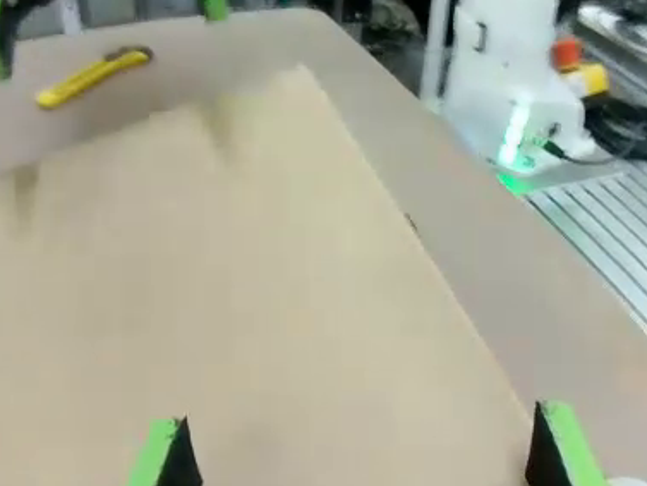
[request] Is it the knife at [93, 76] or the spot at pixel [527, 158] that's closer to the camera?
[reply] It looks like the knife at [93, 76] is nearer.
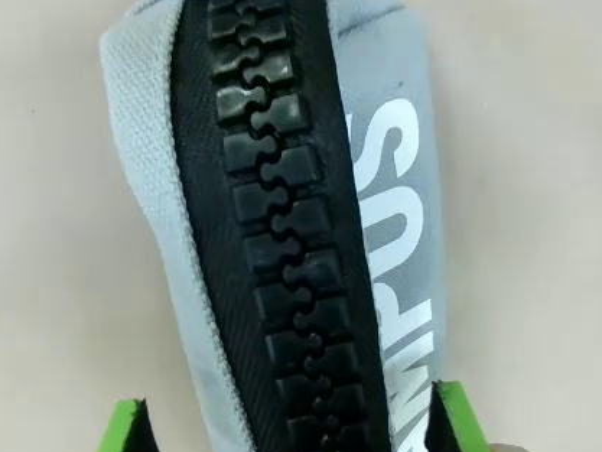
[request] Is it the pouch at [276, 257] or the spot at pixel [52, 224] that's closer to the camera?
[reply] It looks like the pouch at [276, 257] is nearer.
